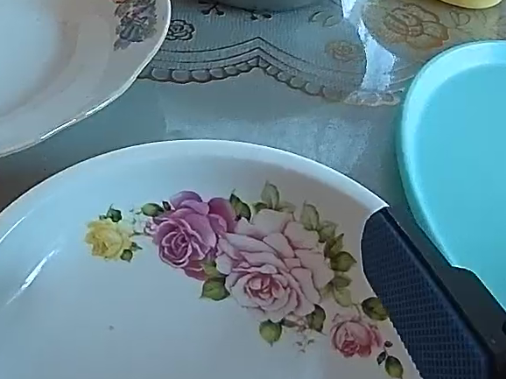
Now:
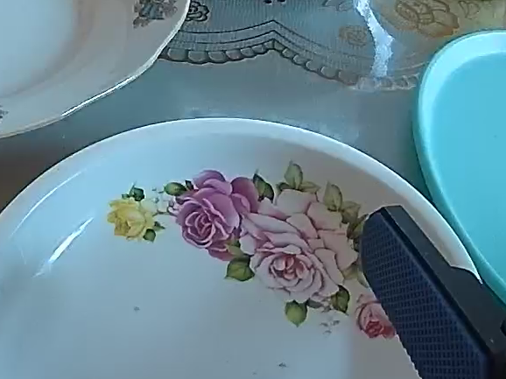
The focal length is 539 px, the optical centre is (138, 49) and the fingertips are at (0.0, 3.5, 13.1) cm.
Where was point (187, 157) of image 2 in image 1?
[163, 179]
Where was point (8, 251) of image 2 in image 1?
out of view
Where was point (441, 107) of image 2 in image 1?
[427, 121]
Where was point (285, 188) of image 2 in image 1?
[262, 208]
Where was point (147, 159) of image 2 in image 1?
[122, 181]
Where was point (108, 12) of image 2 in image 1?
[91, 34]
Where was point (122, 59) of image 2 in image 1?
[101, 81]
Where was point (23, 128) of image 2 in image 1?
[1, 152]
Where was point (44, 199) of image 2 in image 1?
[19, 222]
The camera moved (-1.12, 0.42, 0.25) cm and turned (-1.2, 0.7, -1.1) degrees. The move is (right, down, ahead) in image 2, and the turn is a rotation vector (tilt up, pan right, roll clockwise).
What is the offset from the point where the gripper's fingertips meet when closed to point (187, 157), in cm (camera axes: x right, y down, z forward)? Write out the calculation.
In image 1: (163, 179)
Lens distortion: small
Without the rotation = (163, 179) rotated by (1.2, -0.7, 1.1) degrees = (154, 167)
Disparity in x = 154 - 187 = -33 px
Pixels from centre = 154 - 138 = 16 px
Depth = (focal length * move right - pixels from centre * move ahead) / disparity = (539 * (-1.12) - 16 * 0.25) / (-33) = (-603.68 - 4) / (-33) = -607.68 / (-33) = 18.4 cm
Right of the camera = (x - centre x) * depth / focal length = (187 - 138) * 18.4 / 539 = 1.7 cm
Down from the camera = (y - centre y) * depth / focal length = (157 - 49) * 18.4 / 539 = 3.7 cm
Offset = (right, down, depth) - fingertips = (1.7, 3.7, 18.4) - (0.0, 3.5, 13.1) = (1.7, 0.2, 5.3) cm
Would closing now pinch that exact spot? no
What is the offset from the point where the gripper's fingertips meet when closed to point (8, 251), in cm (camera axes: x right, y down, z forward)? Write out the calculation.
In image 1: out of view, so can't triangulate
Depth by eye ~ 14.3 cm
Right of the camera ~ -3.7 cm
Down from the camera ~ 5.8 cm
Offset = (right, down, depth) - fingertips = (-3.7, 5.8, 14.3) - (0.0, 3.5, 13.1) = (-3.7, 2.3, 1.2) cm
Would closing now pinch that exact spot? no
